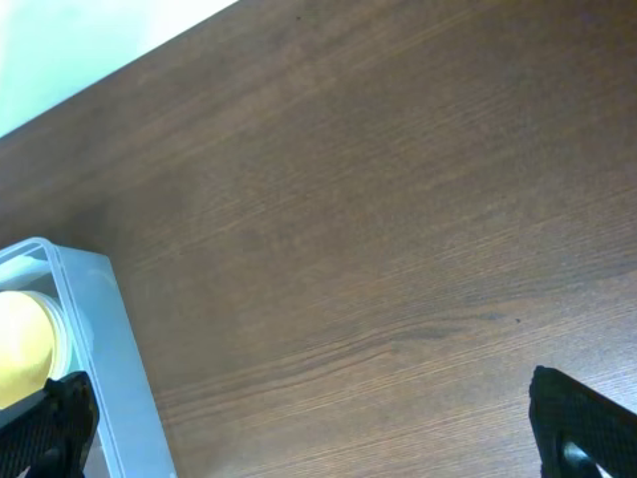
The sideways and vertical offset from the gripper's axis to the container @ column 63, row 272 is 9 inches left and 5 inches down.
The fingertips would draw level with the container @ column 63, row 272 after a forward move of 11 inches.
